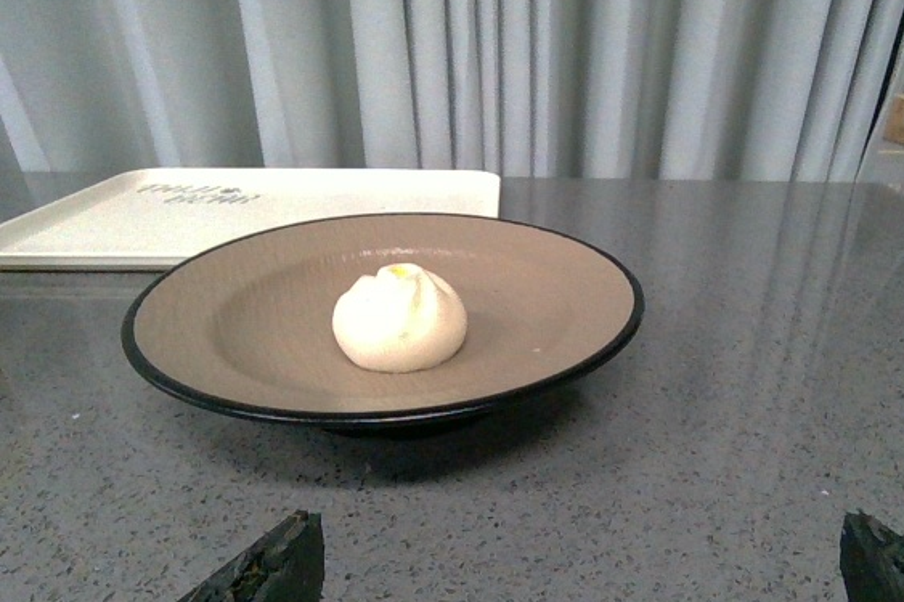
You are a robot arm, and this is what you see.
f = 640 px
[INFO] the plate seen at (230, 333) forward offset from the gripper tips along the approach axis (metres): 0.179
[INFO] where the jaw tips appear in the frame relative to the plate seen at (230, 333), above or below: below
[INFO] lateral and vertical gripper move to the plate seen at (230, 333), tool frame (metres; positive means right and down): [-0.134, 0.050]
